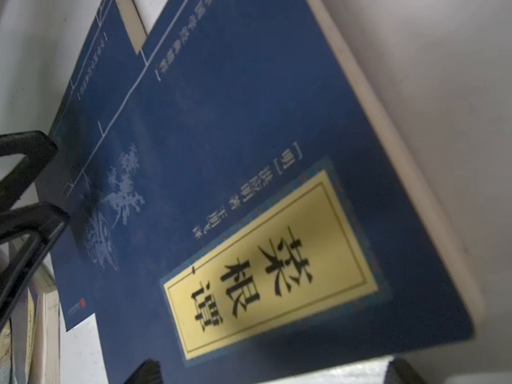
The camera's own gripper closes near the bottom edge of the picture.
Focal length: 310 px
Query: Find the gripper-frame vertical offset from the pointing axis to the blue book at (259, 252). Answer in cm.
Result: up 2.9
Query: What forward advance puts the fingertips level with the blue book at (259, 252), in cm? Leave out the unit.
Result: 1.8
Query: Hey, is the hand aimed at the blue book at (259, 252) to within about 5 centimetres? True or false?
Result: true
